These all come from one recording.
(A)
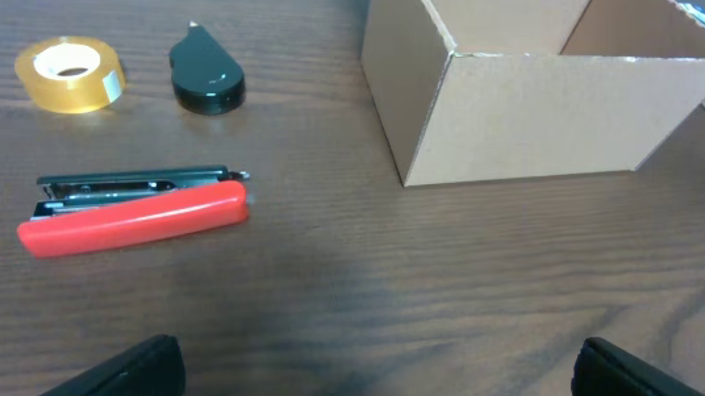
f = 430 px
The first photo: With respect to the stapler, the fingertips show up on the right side of the frame.
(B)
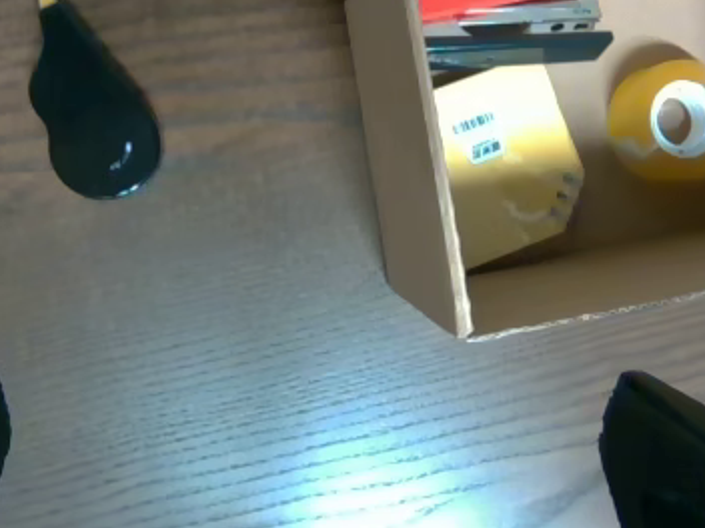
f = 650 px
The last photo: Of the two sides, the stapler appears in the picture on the right.
